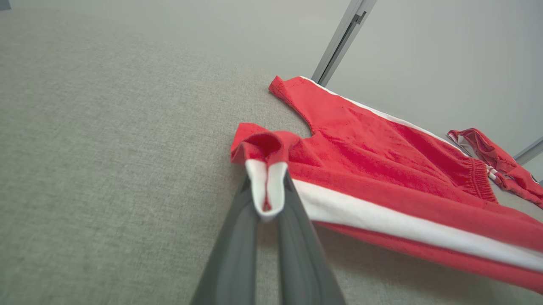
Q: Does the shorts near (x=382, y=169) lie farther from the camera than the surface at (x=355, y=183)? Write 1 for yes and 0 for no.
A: 1
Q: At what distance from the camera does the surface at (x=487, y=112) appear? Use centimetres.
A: Estimated at 78.8 cm.
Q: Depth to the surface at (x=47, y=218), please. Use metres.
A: The surface at (x=47, y=218) sits about 0.110 m away.
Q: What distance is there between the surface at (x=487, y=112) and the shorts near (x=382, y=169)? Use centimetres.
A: Around 96.3 cm, point to point.
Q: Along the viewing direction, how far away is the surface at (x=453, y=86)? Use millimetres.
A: I'd say 719 mm.
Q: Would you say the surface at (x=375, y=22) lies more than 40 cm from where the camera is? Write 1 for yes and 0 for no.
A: 1
